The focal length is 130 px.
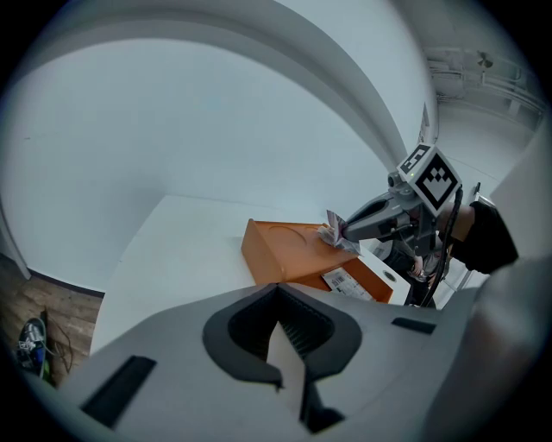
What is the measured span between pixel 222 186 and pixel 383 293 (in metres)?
0.606

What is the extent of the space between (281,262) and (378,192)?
138.1cm

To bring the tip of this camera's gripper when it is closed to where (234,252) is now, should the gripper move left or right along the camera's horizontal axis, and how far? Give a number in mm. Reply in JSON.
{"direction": "left", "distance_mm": 100}

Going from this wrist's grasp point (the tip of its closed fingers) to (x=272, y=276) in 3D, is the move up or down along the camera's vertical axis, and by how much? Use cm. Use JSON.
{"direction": "down", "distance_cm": 2.8}

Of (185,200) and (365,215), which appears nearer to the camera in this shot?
(365,215)

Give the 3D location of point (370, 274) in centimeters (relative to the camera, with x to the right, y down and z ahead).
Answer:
(22.7, 13.2, 26.0)

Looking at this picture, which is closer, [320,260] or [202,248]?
[320,260]

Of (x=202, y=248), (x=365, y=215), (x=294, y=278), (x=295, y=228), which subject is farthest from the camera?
(x=295, y=228)

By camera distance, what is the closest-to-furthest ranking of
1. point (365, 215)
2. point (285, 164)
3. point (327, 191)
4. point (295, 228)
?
point (365, 215), point (295, 228), point (285, 164), point (327, 191)

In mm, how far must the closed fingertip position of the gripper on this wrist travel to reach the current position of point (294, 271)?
72

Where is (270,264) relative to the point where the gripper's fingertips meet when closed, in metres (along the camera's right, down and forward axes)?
(-0.017, 0.013, 0.077)

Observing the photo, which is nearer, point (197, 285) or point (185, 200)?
point (197, 285)

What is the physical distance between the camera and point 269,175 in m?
0.545

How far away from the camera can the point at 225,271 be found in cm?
22.2

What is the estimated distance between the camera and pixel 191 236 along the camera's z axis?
266 mm

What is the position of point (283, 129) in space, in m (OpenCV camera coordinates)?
(0.030, -0.377, 0.473)

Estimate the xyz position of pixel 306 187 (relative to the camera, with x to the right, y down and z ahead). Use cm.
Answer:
(16.0, -17.1, 66.3)

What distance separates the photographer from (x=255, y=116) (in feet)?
1.339

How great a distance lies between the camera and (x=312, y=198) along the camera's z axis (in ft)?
2.342

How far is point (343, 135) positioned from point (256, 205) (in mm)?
625

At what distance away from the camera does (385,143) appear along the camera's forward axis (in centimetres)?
79.6

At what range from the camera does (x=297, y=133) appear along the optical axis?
1.664 feet

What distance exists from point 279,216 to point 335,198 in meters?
0.469

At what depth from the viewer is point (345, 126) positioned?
58.7 cm

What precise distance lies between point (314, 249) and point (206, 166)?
44.8 cm

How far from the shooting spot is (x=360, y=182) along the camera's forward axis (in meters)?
0.866

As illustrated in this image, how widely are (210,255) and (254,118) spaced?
0.486 m
